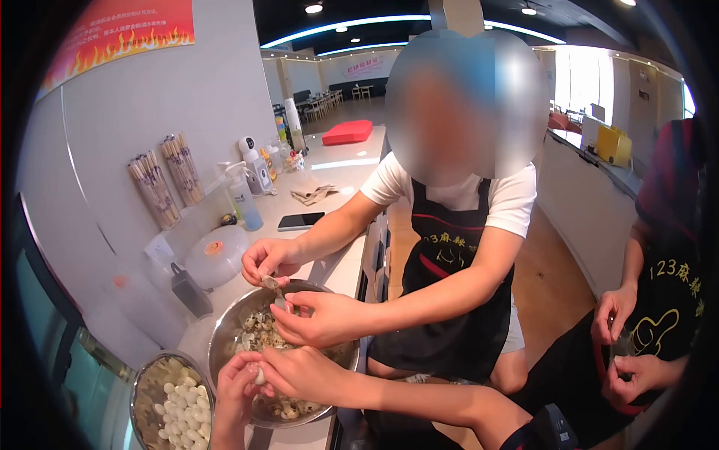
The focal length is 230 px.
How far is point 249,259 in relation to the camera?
32.2 centimetres

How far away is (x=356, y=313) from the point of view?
271 millimetres

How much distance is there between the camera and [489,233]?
0.403 meters

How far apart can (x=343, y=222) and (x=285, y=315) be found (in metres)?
0.336

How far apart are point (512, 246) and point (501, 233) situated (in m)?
0.035

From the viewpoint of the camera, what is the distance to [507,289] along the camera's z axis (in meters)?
0.626

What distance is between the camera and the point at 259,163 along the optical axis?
0.925m

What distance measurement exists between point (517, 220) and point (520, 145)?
1.698m

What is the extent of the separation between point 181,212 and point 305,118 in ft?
22.986

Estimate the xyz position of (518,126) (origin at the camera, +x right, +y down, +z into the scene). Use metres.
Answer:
(1.320, -0.834, 1.512)

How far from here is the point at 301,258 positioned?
40.2cm

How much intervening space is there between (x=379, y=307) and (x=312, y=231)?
0.252m

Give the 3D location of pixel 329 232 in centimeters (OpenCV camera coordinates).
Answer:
(-7.9, 2.0, 51.5)

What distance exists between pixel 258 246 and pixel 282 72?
881.6 cm

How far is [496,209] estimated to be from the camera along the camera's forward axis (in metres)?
0.413

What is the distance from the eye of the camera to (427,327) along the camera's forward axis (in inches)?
25.94

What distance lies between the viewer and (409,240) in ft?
6.809

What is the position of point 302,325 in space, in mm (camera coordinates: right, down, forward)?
(-76, 124, 255)
